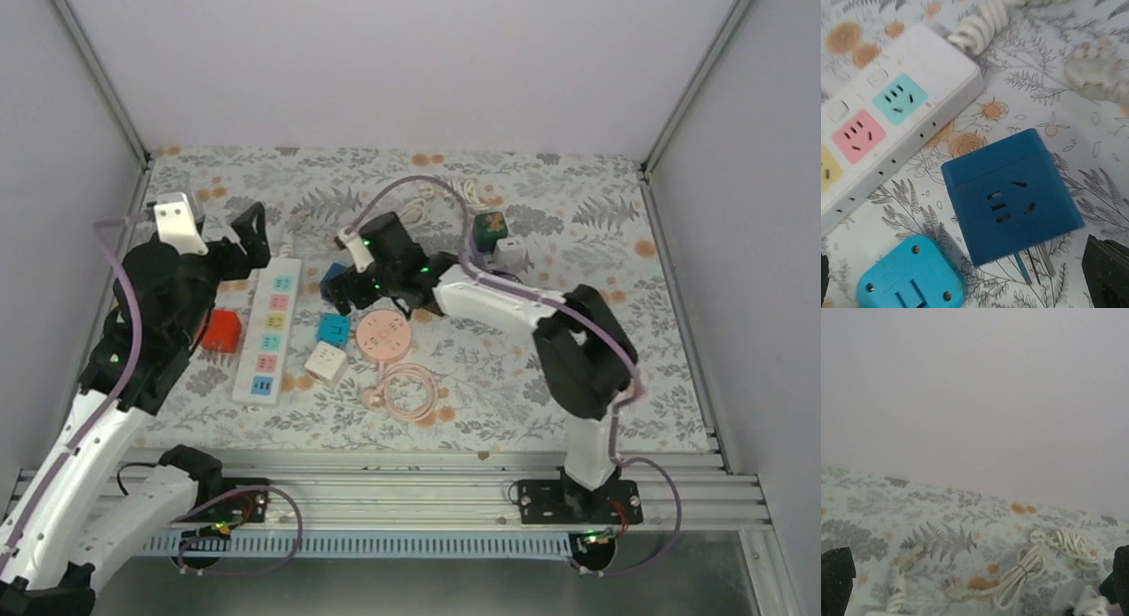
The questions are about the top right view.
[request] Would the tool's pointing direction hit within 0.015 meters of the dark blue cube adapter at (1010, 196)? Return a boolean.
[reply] False
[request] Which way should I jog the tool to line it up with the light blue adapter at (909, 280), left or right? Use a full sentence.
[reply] For alignment with the light blue adapter at (909, 280), the direction of travel is left.
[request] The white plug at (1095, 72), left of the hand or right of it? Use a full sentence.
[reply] Measured against the claw, the white plug at (1095, 72) lies right.
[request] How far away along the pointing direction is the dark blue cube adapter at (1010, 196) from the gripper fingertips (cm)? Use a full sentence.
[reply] The axial distance from the jaws to the dark blue cube adapter at (1010, 196) is 5.2 centimeters.
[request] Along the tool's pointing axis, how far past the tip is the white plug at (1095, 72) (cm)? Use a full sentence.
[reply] The remaining forward travel before the fingers are even with the white plug at (1095, 72) is 13.0 centimeters.
